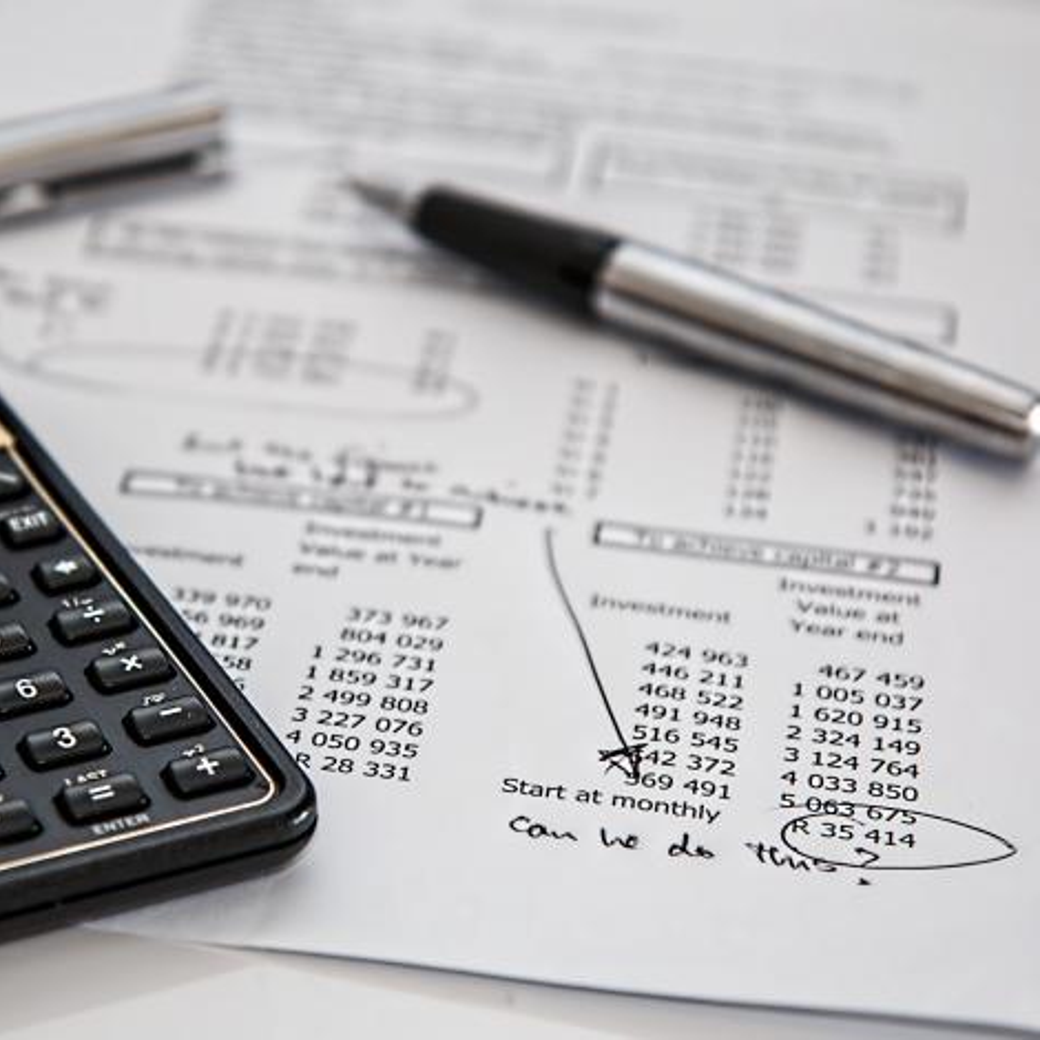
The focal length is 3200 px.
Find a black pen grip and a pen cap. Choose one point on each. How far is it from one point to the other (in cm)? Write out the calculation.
Black pen grip: pixel (518, 244), depth ≈ 52.9 cm
Pen cap: pixel (65, 158), depth ≈ 55.5 cm
Gap in the image plane ≈ 7.8 cm
Depth gap = 55.5 - 52.9 = 2.6 cm
Total distance = √(gap in the image plane² + depth gap²) = √(7.8² + 2.6²) = 8.2 cm
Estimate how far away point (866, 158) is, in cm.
57.2
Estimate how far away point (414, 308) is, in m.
0.533
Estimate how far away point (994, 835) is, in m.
0.424
